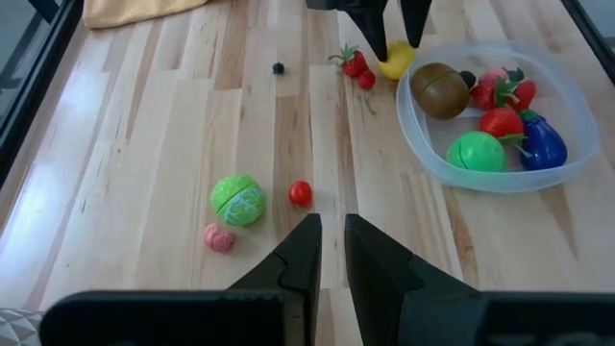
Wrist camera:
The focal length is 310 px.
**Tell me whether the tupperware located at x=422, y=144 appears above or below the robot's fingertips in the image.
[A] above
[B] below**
[A] above

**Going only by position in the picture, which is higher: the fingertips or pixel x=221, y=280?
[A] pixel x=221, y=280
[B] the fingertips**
[B] the fingertips

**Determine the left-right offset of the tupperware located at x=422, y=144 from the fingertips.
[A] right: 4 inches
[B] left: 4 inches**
[A] right: 4 inches

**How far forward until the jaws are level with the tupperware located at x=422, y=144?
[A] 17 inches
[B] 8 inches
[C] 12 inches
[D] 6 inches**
[B] 8 inches

